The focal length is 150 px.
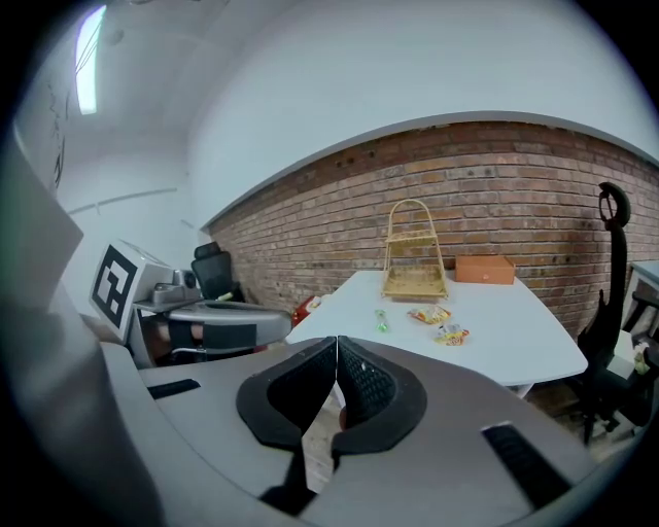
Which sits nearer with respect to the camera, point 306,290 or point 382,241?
point 382,241

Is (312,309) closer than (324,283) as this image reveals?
Yes

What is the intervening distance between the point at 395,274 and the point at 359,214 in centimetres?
37.4

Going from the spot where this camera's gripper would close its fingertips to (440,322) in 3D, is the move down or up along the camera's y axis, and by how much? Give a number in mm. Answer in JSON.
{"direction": "down", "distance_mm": 117}

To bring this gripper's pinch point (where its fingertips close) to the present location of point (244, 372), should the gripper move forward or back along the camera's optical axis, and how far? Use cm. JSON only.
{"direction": "back", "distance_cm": 5.5}

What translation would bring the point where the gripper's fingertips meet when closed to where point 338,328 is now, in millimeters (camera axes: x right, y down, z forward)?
(13, 150, 340)

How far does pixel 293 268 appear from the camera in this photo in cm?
121.0

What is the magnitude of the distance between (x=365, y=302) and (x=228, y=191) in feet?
4.855

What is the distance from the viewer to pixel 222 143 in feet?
3.481

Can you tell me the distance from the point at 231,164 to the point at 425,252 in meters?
1.605

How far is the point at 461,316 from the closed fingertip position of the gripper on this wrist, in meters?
0.462

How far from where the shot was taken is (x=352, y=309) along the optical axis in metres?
0.535

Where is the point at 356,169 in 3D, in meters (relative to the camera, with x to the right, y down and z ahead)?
(0.108, -0.492, 0.756)

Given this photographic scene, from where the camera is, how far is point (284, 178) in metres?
1.005

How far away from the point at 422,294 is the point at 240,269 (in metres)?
1.912

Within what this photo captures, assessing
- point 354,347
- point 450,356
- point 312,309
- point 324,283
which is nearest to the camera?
point 354,347

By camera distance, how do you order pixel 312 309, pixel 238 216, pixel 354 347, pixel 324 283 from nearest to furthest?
pixel 354 347
pixel 312 309
pixel 324 283
pixel 238 216

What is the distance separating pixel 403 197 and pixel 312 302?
0.847m

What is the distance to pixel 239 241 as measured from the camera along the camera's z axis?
61.16 inches

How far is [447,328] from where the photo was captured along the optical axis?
0.947 ft

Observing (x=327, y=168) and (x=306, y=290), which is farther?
(x=306, y=290)

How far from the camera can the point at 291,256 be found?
1.183 meters

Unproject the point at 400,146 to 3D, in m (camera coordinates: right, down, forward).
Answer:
(0.305, -0.553, 0.619)

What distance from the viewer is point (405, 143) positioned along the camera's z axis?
60.2 cm

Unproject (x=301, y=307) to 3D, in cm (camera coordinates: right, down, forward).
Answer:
(-24.9, 32.4, 106.5)

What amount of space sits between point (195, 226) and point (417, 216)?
2858 millimetres

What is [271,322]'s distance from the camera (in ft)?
0.403
